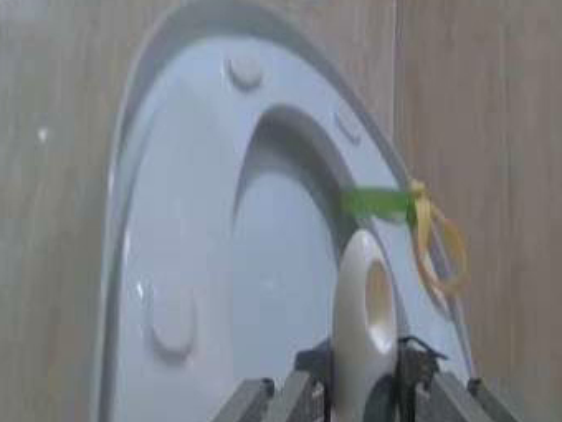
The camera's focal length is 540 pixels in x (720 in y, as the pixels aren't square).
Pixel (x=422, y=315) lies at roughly twenty inches from the camera.
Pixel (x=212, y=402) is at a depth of fourteen inches.
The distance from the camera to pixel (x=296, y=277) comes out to twenty inches.
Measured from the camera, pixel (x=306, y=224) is twenty-one inches away.
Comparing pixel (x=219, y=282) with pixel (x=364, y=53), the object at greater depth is pixel (x=364, y=53).
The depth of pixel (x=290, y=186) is twenty-two inches.
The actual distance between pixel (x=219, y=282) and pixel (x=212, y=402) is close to three inches.
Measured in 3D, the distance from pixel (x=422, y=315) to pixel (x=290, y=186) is six inches.
